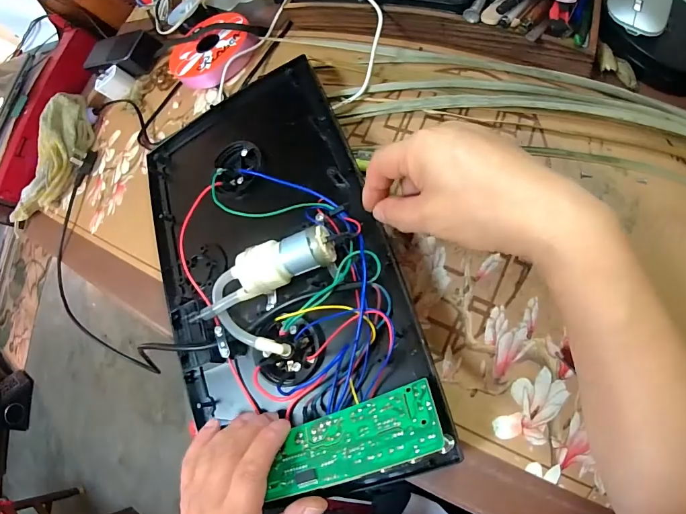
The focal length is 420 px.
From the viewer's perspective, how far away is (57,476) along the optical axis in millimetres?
1391

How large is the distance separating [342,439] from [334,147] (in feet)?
0.728

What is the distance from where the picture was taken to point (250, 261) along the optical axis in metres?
0.291

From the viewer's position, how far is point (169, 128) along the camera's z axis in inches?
17.37

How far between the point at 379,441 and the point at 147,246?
323 millimetres

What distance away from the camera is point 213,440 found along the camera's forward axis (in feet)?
0.859

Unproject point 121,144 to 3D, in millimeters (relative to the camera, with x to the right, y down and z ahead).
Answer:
(-283, -157, 472)

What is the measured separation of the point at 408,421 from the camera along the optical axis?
9.17 inches

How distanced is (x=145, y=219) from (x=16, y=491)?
241.2cm

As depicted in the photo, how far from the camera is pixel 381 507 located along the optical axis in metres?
0.468

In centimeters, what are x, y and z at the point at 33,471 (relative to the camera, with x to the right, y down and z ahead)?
(-160.6, 103.7, 147.2)

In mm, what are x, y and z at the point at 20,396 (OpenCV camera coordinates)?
(-1610, 626, 1513)

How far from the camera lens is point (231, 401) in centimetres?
31.0

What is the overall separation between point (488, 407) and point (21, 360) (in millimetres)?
2267

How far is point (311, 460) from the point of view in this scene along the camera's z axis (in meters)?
0.246

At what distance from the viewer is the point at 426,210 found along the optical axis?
0.231 m

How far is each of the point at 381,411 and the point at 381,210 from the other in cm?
13.1
